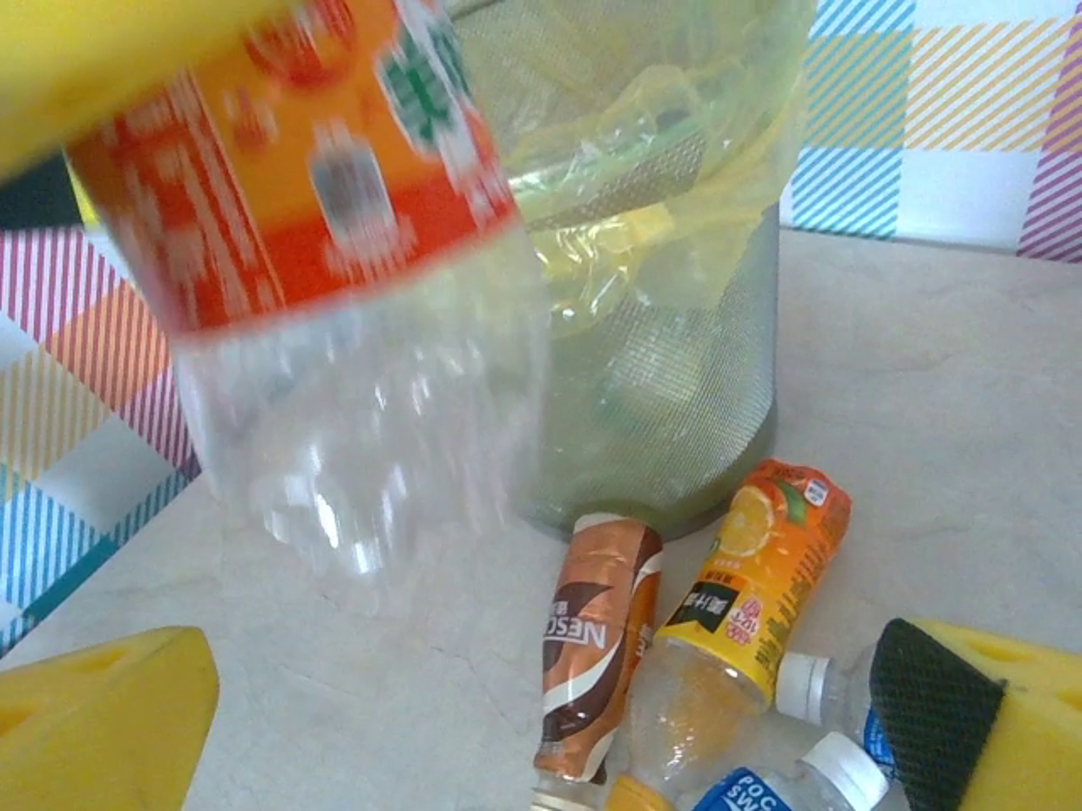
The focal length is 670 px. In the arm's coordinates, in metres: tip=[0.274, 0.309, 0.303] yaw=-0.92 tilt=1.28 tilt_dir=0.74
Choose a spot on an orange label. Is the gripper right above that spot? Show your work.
Orange label: at (786, 519)
Going straight down, the gripper lands: below the image
Offset right in the image: about 0.069 m
Offset up in the image: about 0.170 m
Image right, in the arm's axes = (cos(yaw), sin(yaw)) = (cos(-0.92), sin(-0.92)) = (0.606, -0.796)
Image up, in the arm's axes = (-sin(yaw), cos(yaw)) = (0.796, 0.606)
Move = offset right * image right + offset up * image up = 0.069 * (0.606, -0.796) + 0.170 * (0.796, 0.606) = (0.177, 0.048) m
Target = tip + move = (0.274, 0.309) + (0.177, 0.048) = (0.451, 0.357) m
Length of the move = sqrt(0.177^2 + 0.048^2) = 0.183 m
Lined up (within 0.02 m)? 0.183 >= 0.02, so no
